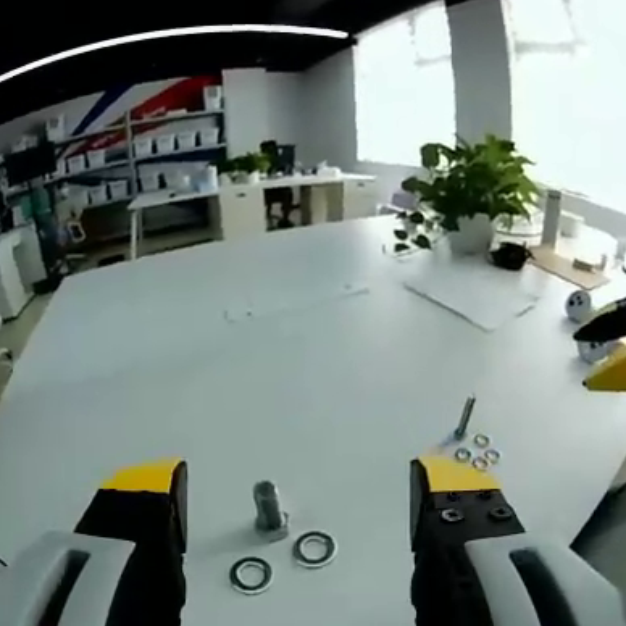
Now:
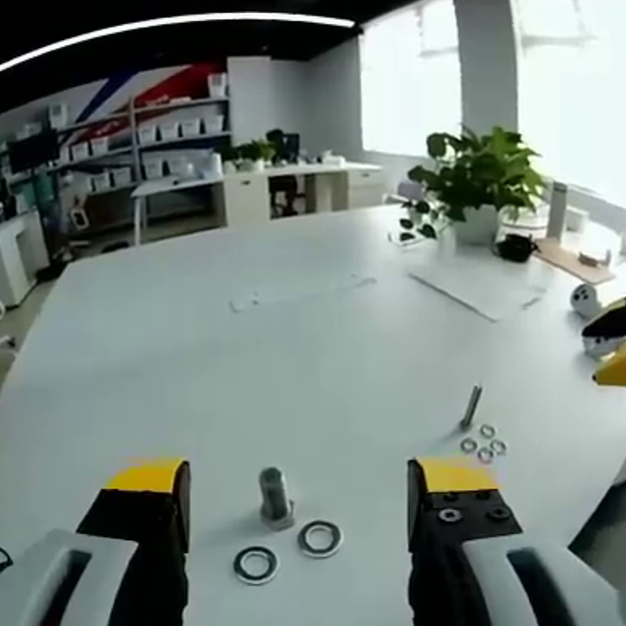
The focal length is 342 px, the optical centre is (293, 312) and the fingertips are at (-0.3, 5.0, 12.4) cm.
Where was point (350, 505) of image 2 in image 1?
[346, 516]
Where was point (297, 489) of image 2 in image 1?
[290, 502]
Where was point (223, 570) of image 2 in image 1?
[219, 579]
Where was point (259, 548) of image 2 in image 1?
[254, 559]
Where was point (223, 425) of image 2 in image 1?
[218, 436]
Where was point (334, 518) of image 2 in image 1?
[328, 529]
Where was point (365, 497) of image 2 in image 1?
[360, 507]
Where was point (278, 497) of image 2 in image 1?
[272, 509]
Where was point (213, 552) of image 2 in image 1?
[210, 562]
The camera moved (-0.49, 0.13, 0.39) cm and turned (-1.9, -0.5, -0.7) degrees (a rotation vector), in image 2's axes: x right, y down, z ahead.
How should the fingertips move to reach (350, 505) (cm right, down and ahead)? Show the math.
In image 1: (346, 516)
Lens distortion: too large to triangulate
Depth: about 27.0 cm
Right of the camera: about 5.2 cm
Down from the camera: about 17.4 cm
Offset = (right, down, depth) - fingertips = (5.2, 17.4, 27.0) - (-0.3, 5.0, 12.4) = (5.5, 12.4, 14.6) cm
Would the fingertips close on that exact spot? no
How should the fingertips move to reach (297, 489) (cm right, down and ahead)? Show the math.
In image 1: (290, 502)
Lens distortion: too large to triangulate
Depth: about 29.0 cm
Right of the camera: about 0.4 cm
Down from the camera: about 16.6 cm
Offset = (right, down, depth) - fingertips = (0.4, 16.6, 29.0) - (-0.3, 5.0, 12.4) = (0.7, 11.6, 16.6) cm
Would the fingertips close on that exact spot? no
